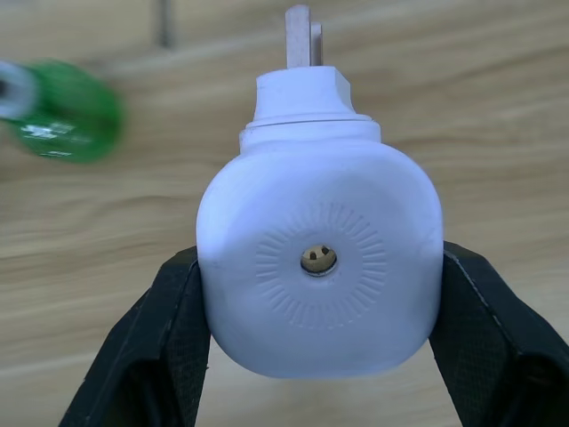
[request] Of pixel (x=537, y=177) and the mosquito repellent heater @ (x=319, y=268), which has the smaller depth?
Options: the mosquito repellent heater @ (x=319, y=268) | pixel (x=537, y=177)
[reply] the mosquito repellent heater @ (x=319, y=268)
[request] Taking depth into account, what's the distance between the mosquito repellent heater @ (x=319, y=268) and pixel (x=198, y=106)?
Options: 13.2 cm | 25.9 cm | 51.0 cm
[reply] 13.2 cm
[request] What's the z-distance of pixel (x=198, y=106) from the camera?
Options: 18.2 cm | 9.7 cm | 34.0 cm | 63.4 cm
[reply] 18.2 cm
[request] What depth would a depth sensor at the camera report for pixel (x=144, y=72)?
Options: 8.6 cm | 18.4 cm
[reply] 18.4 cm
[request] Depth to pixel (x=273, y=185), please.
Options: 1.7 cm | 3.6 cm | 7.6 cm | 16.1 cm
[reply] 7.6 cm
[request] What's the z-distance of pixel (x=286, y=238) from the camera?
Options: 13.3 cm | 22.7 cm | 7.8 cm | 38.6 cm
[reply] 7.8 cm
